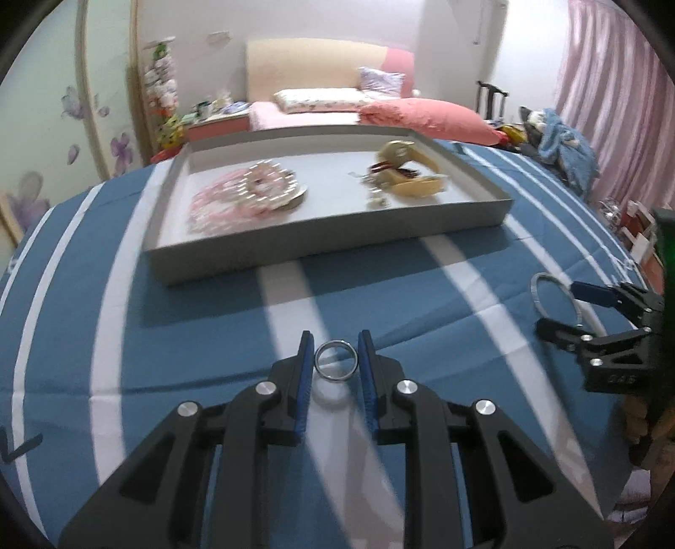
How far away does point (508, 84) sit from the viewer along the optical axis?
5.806 ft

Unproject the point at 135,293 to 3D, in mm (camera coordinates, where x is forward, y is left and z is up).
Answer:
(146, 147, -13)

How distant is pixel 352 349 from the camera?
13.2 cm

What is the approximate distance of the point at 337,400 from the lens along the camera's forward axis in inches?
4.69

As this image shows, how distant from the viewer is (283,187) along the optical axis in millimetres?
214

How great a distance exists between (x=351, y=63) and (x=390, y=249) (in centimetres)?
224.6

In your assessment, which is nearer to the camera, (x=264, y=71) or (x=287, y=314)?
(x=287, y=314)

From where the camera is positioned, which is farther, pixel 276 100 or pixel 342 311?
pixel 276 100

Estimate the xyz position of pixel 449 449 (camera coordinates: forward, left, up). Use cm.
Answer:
(5.1, -2.9, -4.5)

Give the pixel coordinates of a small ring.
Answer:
[336,359]

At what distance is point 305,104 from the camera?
144.6 cm

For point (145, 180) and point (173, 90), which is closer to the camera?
point (145, 180)

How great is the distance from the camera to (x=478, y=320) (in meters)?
0.158

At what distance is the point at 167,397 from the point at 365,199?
226 millimetres

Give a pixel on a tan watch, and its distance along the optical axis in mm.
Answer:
[411,175], 250 mm

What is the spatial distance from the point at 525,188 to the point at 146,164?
7.509 feet

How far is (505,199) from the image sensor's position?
0.210 m

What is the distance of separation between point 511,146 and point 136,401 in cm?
267.5

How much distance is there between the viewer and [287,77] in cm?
156.4
